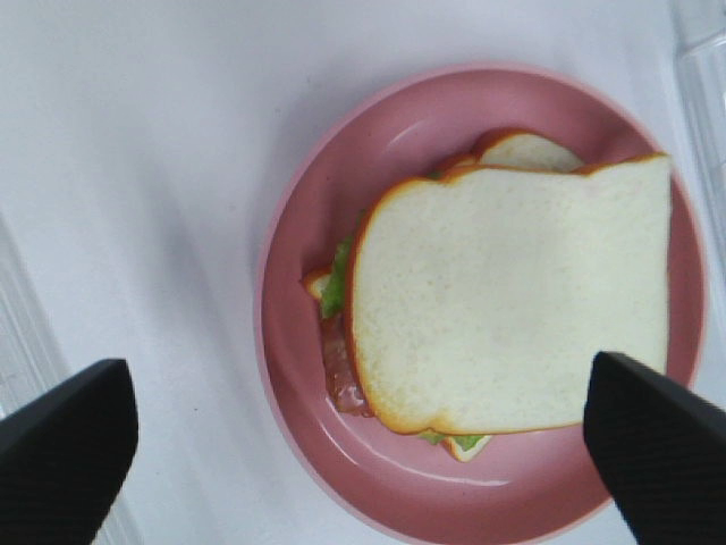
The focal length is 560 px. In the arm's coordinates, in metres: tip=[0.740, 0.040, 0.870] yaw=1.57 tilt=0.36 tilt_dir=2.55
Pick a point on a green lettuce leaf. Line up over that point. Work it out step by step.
Green lettuce leaf: pixel (334, 294)
Where the gripper would land: (294, 301)
Offset right in the picture ≈ 0.013 m
Offset up in the picture ≈ 0.006 m
Picture right, in the arm's axes = (cos(yaw), sin(yaw)) = (cos(1.57), sin(1.57)) = (0.001, 1.000)
Picture up, in the arm's axes = (-sin(yaw), cos(yaw)) = (-1.000, 0.001)
Move = offset right × picture right + offset up × picture up = 0.013 × (0.001, 1.000) + 0.006 × (-1.000, 0.001) = (-0.006, 0.013) m
Goal = tip + move = (0.740, 0.040) + (-0.006, 0.013) = (0.734, 0.053) m
Length of the move = √((-0.006)² + 0.013²) = 0.014 m
Lined up before the move (within 0.02 m)? 0.014 < 0.02, so yes
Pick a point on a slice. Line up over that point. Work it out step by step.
Slice: pixel (492, 277)
Where the gripper would land: (294, 301)
Offset right in the picture ≈ 0.070 m
Offset up in the picture ≈ 0.016 m
Picture right, in the arm's axes = (cos(yaw), sin(yaw)) = (cos(1.57), sin(1.57)) = (0.001, 1.000)
Picture up, in the arm's axes = (-sin(yaw), cos(yaw)) = (-1.000, 0.001)
Move = offset right × picture right + offset up × picture up = 0.070 × (0.001, 1.000) + 0.016 × (-1.000, 0.001) = (-0.016, 0.070) m
Goal = tip + move = (0.740, 0.040) + (-0.016, 0.070) = (0.724, 0.110) m
Length of the move = √((-0.016)² + 0.070²) = 0.072 m
Lined up before the move (within 0.02 m)? 0.072 ≥ 0.02, so no
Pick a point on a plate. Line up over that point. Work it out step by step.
Plate: pixel (533, 483)
Where the gripper would land: (294, 301)
Offset right in the picture ≈ 0.115 m
Offset up in the picture ≈ -0.088 m
Picture right, in the arm's axes = (cos(yaw), sin(yaw)) = (cos(1.57), sin(1.57)) = (0.001, 1.000)
Picture up, in the arm's axes = (-sin(yaw), cos(yaw)) = (-1.000, 0.001)
Move = offset right × picture right + offset up × picture up = 0.115 × (0.001, 1.000) + (-0.088) × (-1.000, 0.001) = (0.088, 0.115) m
Goal = tip + move = (0.740, 0.040) + (0.088, 0.115) = (0.828, 0.155) m
Length of the move = √(0.088² + 0.115²) = 0.145 m
Lined up before the move (within 0.02 m)? 0.145 ≥ 0.02, so no
